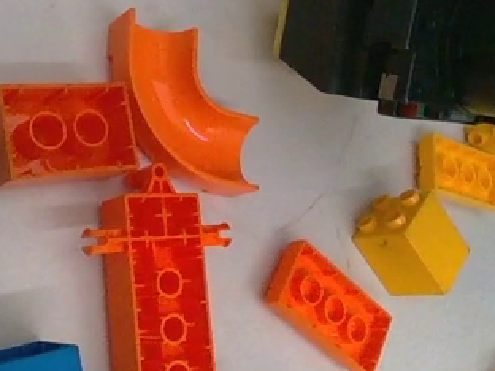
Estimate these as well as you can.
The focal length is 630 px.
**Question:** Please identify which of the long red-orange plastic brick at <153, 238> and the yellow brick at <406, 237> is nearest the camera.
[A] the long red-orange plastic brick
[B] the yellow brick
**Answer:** A

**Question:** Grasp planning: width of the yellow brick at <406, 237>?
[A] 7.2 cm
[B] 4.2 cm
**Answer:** B

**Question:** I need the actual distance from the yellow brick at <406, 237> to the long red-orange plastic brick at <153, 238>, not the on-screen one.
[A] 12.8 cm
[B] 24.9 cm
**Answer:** A

